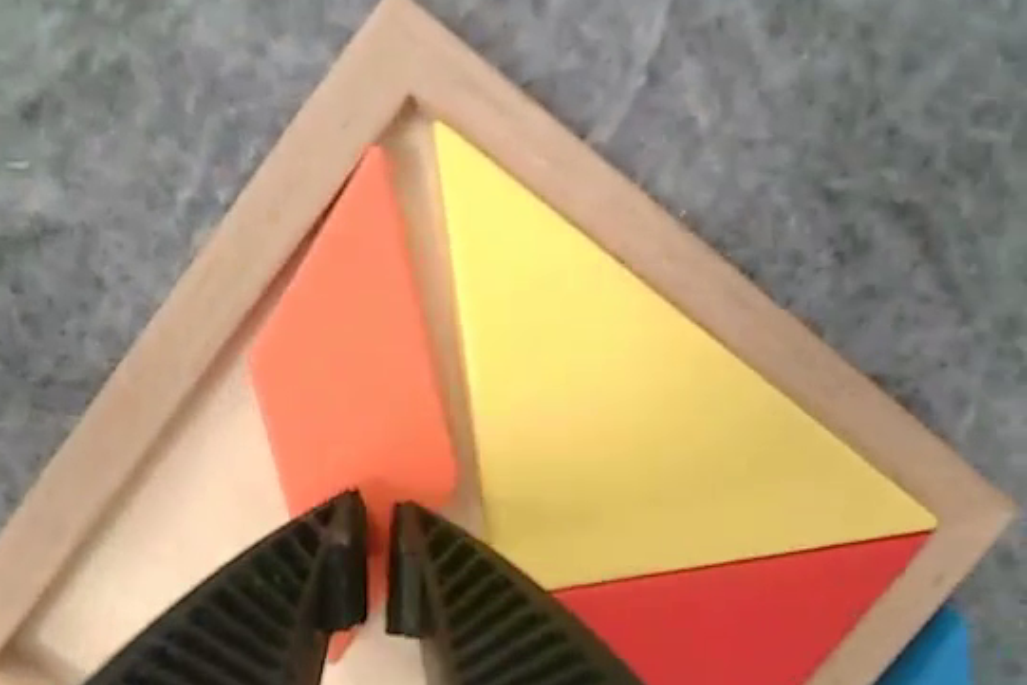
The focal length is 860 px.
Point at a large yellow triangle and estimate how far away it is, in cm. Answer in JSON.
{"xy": [610, 405], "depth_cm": 13.2}
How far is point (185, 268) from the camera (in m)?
0.13
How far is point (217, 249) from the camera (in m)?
0.13
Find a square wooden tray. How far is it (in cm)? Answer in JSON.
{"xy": [175, 376], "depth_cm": 13.0}
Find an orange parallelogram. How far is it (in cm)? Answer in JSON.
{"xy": [352, 386], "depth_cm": 13.1}
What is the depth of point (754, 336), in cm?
13.1
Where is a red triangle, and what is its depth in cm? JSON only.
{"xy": [743, 632], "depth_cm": 13.9}
